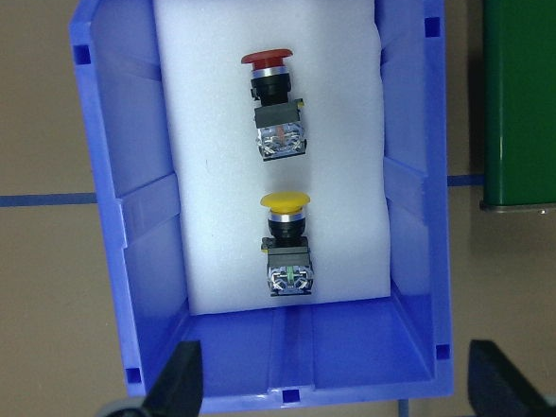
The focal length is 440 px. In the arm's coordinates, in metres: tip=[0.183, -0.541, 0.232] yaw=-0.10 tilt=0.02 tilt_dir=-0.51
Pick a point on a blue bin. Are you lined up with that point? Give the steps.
Blue bin: at (376, 348)
Going straight down, the gripper lands at: (316, 230)
Offset right in the image ≈ 0.037 m
Offset up in the image ≈ -0.070 m
Image right, in the arm's axes = (cos(yaw), sin(yaw)) = (cos(-0.10), sin(-0.10)) = (0.995, -0.100)
Image up, in the arm's axes = (-sin(yaw), cos(yaw)) = (0.100, 0.995)
Move = offset right × image right + offset up × image up = 0.037 × (0.995, -0.100) + (-0.070) × (0.100, 0.995) = (0.030, -0.073) m
Target = tip + move = (0.183, -0.541) + (0.030, -0.073) = (0.213, -0.614) m
Distance to move = √(0.030² + (-0.073)²) = 0.079 m
Lined up (within 0.02 m)? 0.079 ≥ 0.02, so no
